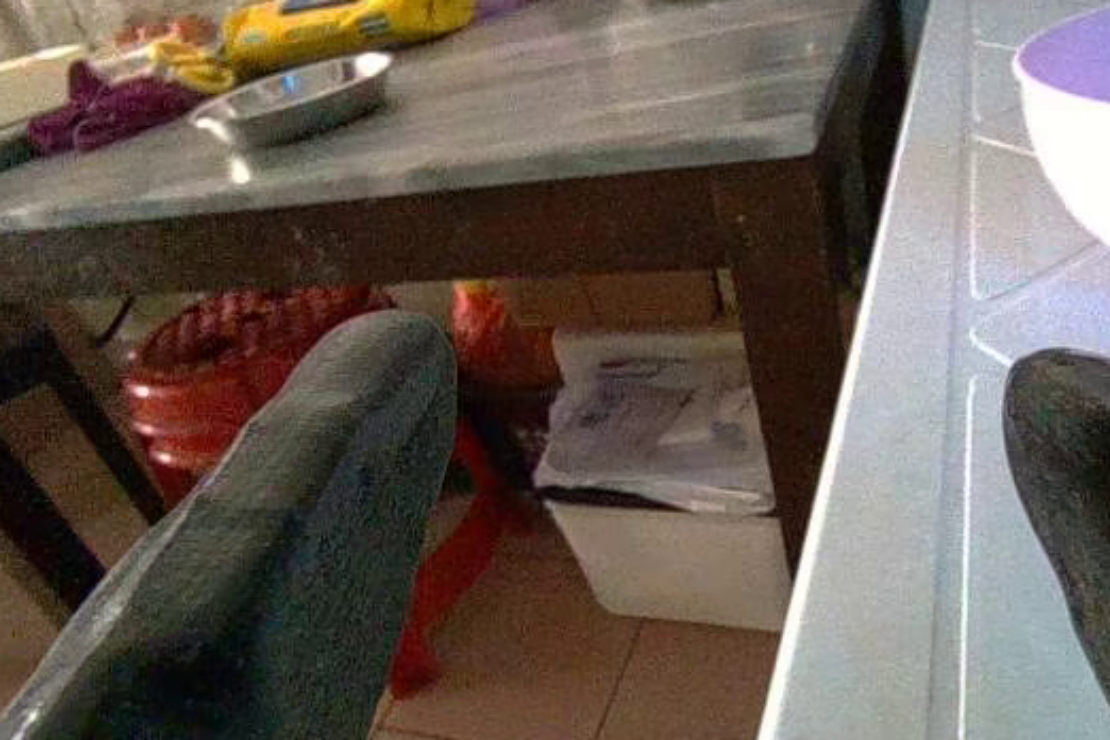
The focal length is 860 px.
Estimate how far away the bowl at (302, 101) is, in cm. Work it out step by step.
Real span ≈ 13.3 cm
Opposite edges: (207, 131), (386, 76)
Span in pixels = √((386 - 207)² + (131 - 76)²) = 187 px
Distance = focal length · real span / span in pixels = 860 · 13.3 / 187 = 61.2 cm
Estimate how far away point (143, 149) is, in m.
0.722
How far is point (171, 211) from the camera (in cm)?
57.2
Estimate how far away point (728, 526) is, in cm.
90.0
